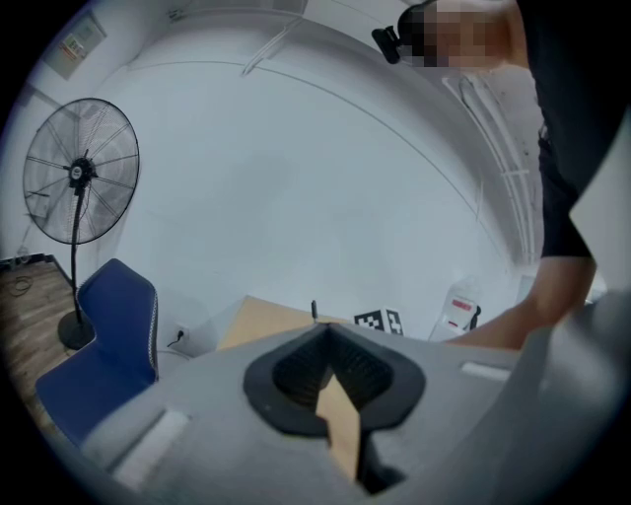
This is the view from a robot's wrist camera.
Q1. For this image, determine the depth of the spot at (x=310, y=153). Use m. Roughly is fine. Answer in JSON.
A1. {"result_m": 0.76}

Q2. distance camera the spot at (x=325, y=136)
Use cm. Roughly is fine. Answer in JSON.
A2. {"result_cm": 78}

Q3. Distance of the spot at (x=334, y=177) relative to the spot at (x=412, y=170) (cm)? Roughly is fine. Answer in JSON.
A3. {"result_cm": 69}

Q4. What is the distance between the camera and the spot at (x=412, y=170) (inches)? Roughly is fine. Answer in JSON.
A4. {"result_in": 38}

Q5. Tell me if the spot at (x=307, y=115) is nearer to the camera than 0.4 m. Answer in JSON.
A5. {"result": false}

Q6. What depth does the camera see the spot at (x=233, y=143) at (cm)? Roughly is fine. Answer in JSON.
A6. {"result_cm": 64}

